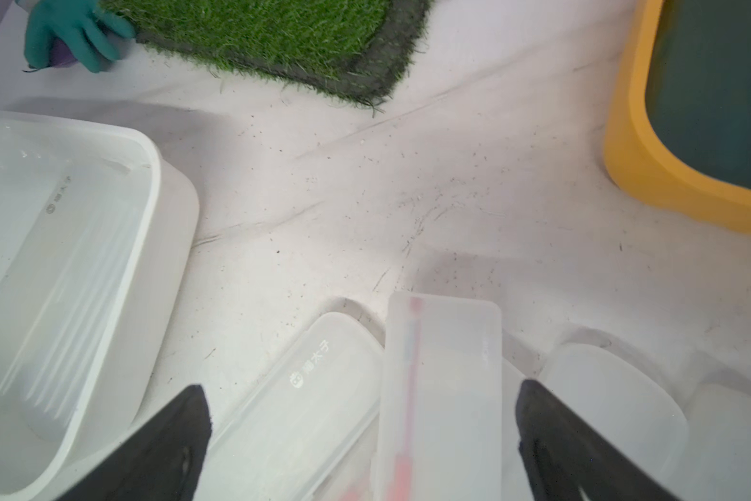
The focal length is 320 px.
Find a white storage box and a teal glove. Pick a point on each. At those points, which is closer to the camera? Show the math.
White storage box: pixel (48, 233), depth ≈ 30.6 cm
Teal glove: pixel (67, 16), depth ≈ 38.8 cm
Comparison: 30.6 < 38.8
Closer to the camera: white storage box
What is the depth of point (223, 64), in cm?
33.6
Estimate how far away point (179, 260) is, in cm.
27.5
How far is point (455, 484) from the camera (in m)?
0.182
